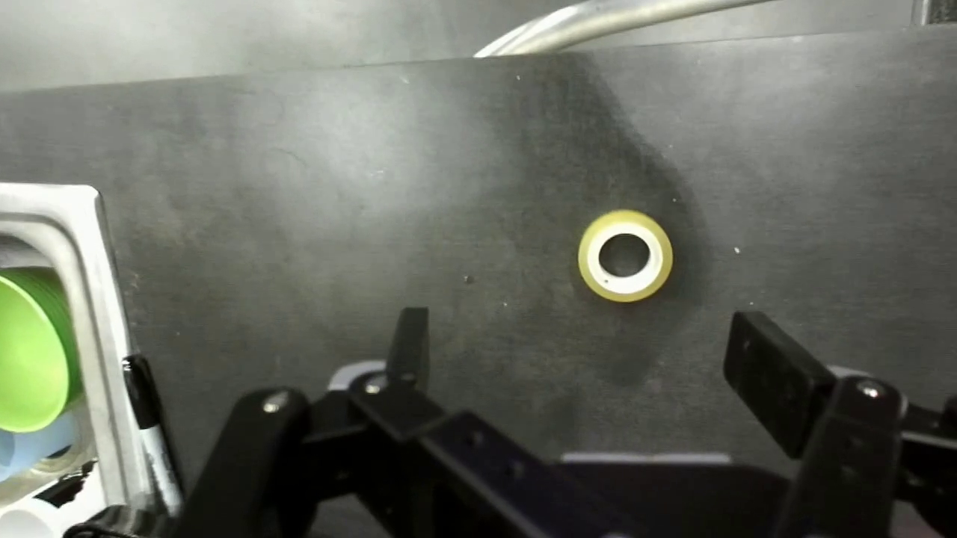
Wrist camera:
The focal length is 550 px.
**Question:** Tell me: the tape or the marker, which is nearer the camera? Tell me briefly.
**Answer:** The nearer one is the tape.

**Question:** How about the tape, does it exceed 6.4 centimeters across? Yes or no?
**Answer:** no

